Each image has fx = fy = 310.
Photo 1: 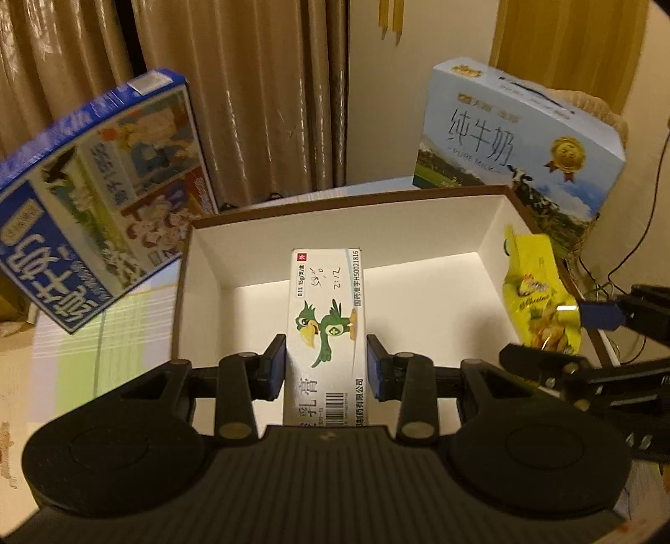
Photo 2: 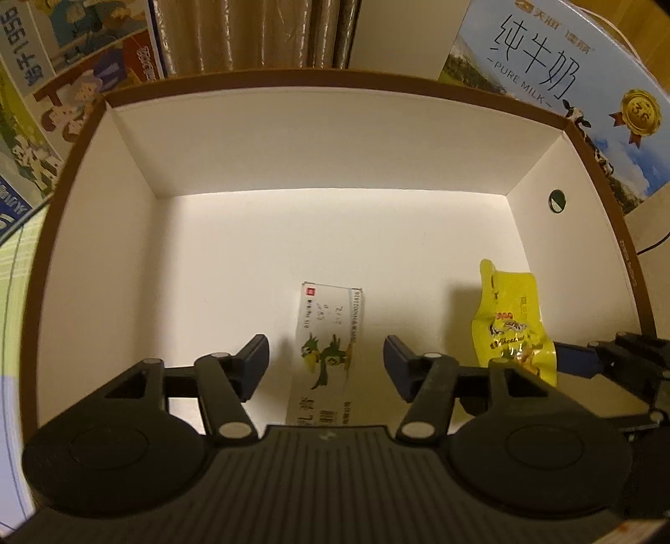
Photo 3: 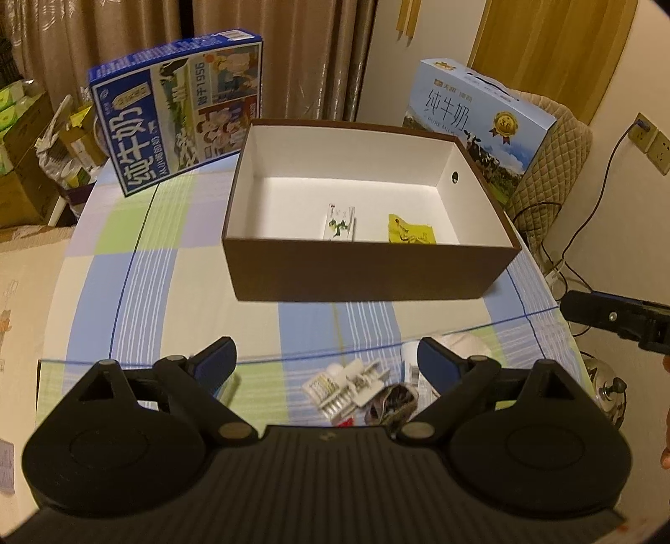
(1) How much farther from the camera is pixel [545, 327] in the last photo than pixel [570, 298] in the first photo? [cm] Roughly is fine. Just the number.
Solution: 24
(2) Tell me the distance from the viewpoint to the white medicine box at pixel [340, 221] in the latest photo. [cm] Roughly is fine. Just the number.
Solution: 44
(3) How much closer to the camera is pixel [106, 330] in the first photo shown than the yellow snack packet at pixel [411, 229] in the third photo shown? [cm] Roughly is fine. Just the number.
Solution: 15
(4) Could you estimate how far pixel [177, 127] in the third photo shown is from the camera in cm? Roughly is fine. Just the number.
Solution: 43
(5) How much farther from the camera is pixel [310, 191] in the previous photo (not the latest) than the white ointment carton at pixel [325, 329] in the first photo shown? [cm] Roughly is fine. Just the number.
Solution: 11
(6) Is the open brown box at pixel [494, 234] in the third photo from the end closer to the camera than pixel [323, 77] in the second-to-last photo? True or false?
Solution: false
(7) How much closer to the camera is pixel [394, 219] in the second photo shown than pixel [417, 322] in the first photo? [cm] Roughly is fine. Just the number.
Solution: 8
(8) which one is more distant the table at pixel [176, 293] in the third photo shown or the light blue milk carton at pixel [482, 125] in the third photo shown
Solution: light blue milk carton
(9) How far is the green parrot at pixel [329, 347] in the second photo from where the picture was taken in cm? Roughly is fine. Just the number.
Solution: 18
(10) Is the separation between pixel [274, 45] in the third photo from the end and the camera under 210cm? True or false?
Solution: true
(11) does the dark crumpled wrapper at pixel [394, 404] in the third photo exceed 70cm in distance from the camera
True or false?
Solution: false
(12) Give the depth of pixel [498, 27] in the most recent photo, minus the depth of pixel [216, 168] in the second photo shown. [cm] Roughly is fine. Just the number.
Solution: 22
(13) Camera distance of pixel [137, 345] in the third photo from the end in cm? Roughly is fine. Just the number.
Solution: 32
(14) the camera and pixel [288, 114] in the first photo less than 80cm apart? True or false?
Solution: false
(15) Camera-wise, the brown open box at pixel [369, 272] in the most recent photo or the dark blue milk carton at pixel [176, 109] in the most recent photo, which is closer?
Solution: brown open box
